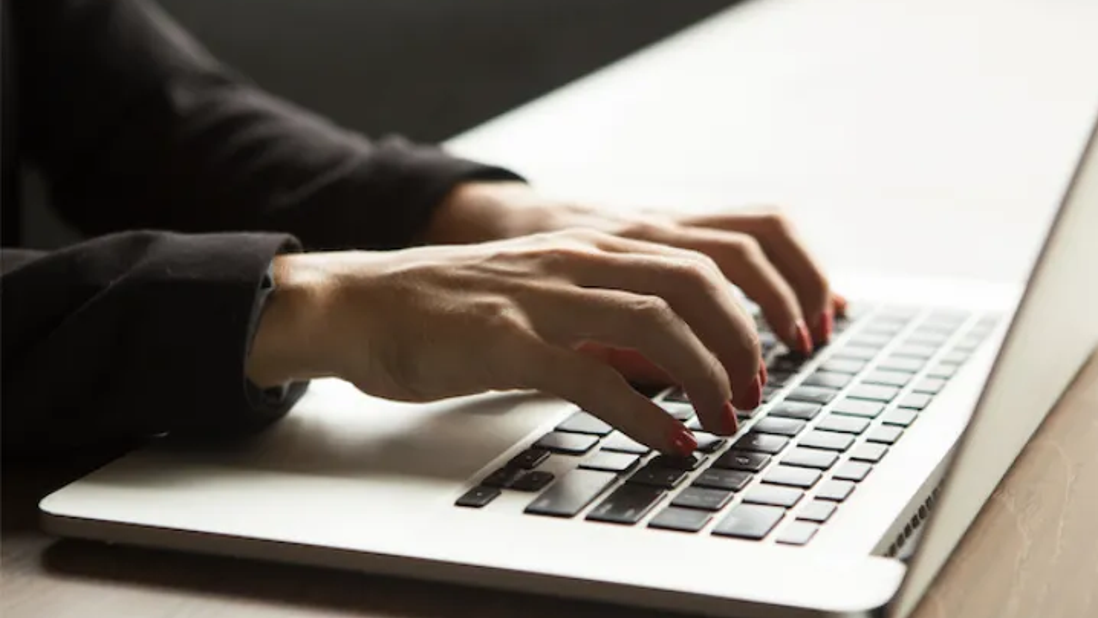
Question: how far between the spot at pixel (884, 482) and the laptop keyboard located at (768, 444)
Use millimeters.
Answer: 60 millimeters

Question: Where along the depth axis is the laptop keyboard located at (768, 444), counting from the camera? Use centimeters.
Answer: 99.3 centimeters

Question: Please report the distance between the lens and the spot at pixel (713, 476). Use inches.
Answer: 37.6 inches

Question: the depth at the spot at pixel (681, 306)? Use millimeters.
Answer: 1014 millimeters

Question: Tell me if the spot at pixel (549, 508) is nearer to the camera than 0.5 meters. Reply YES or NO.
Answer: NO

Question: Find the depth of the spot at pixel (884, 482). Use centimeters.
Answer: 95.0 centimeters

